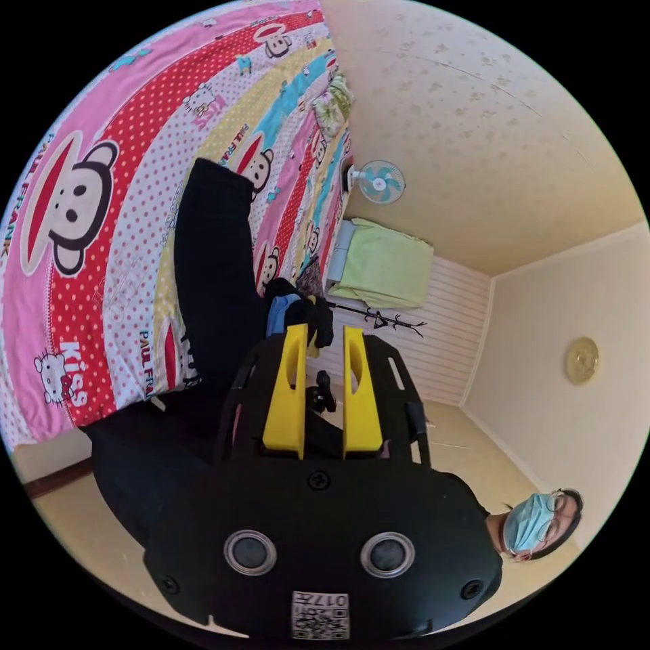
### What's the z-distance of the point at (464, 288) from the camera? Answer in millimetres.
Roughly 2275 mm.

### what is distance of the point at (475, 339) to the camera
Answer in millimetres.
Roughly 2363 mm.

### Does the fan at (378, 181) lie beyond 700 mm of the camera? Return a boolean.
True

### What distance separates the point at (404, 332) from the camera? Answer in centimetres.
About 244.7 cm.

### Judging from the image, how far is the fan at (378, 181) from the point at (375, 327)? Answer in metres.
Approximately 1.683 m.

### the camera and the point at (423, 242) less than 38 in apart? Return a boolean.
False

